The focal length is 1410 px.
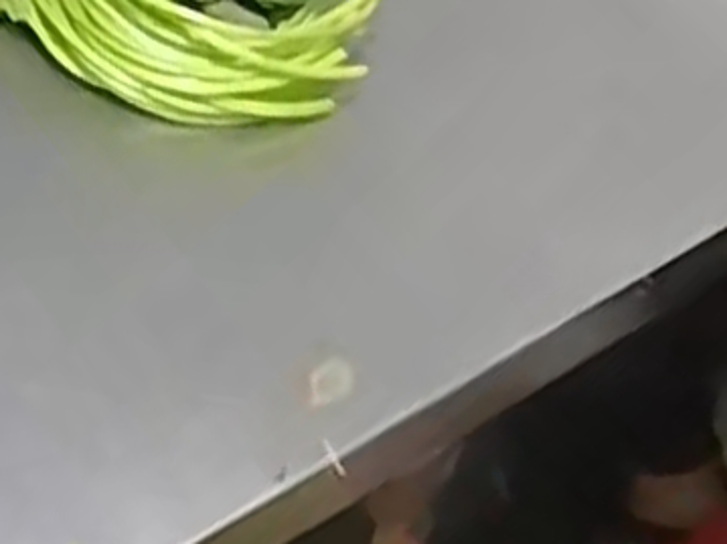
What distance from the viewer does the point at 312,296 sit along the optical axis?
0.635 m

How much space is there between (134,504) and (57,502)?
0.098ft

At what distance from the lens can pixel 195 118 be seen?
69.9 centimetres

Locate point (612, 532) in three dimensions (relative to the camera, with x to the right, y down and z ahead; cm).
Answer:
(19.6, 21.0, 120.2)

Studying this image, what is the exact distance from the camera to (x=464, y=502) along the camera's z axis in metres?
1.196

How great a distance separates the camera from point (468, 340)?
63.2cm

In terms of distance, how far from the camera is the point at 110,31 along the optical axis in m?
0.685

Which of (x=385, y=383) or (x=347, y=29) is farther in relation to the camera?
(x=347, y=29)

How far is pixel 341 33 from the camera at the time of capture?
72.0 cm

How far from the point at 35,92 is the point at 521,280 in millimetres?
254

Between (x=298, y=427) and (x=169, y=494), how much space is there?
0.205 feet

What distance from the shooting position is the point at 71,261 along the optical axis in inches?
24.46

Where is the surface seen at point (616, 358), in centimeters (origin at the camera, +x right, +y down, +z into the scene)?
(19.5, 6.8, 117.3)

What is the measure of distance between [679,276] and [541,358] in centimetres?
8.9

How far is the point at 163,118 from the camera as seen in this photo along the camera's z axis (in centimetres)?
69.7

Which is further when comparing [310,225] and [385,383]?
[310,225]

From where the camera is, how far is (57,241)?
2.057ft

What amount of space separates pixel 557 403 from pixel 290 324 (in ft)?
1.960

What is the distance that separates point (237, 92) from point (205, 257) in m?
0.098

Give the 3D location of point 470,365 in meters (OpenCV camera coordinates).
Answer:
(0.044, 0.040, 0.625)
